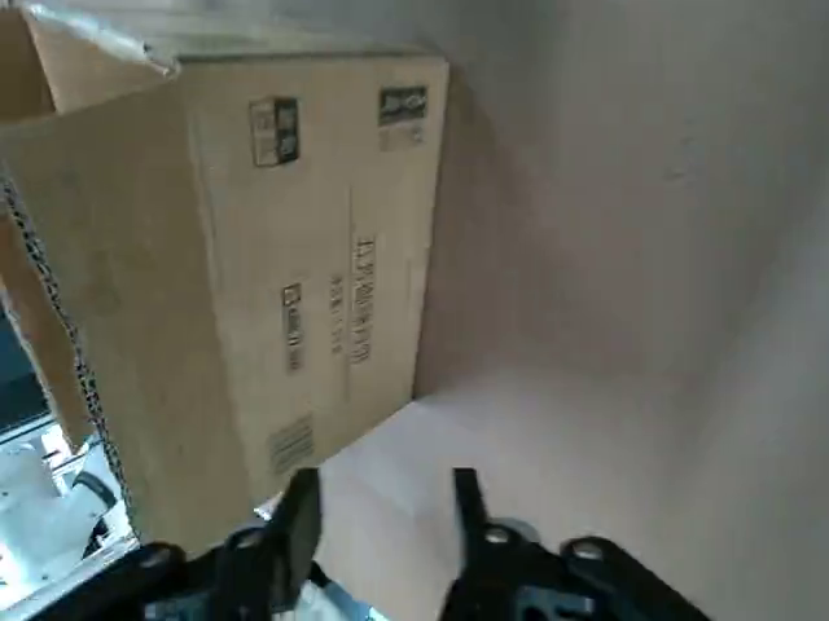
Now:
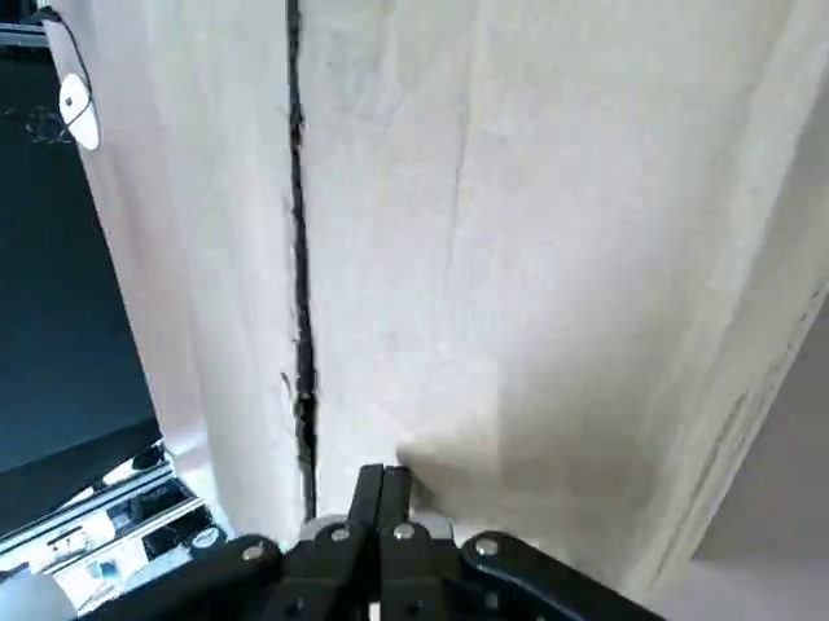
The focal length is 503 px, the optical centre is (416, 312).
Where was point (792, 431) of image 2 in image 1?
[432, 310]
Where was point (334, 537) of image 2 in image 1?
on the gripper
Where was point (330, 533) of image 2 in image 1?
on the gripper
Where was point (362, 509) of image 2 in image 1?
on the gripper
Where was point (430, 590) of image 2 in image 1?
on the gripper
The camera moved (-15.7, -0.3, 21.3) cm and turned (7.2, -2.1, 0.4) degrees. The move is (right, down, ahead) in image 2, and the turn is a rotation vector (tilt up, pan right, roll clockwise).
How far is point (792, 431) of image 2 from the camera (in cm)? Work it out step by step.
In image 1: (432, 310)
Lens distortion: small
With the camera's turn undone = (432, 310) rotated by (-7.2, 2.1, -0.4) degrees = (451, 373)
Disparity in x = 451 - 792 = -341 px
Pixels from centre = 451 - 416 = 35 px
Depth = (focal length × move right - pixels from centre × move ahead) / disparity = (503 × (-15.7) - 35 × 21.3) / (-341) = (-7897.1 - 745.5) / (-341) = -8642.6 / (-341) = 25.3 cm
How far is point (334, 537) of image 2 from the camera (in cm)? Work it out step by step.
In image 1: it moves with the camera, so can't triangulate
Depth by eye ≈ 10.7 cm
